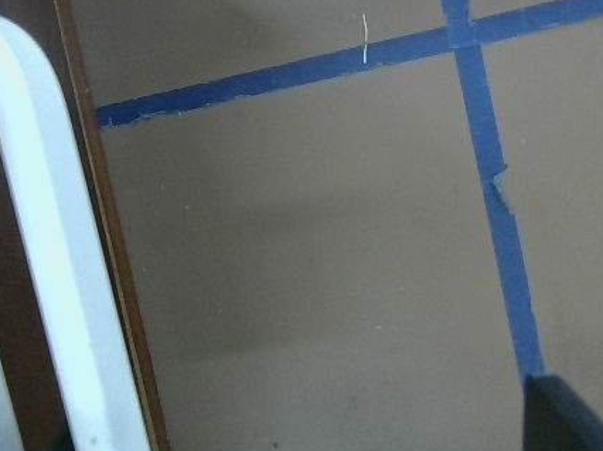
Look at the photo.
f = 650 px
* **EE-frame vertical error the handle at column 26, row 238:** Up by 49mm
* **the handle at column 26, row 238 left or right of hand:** Left
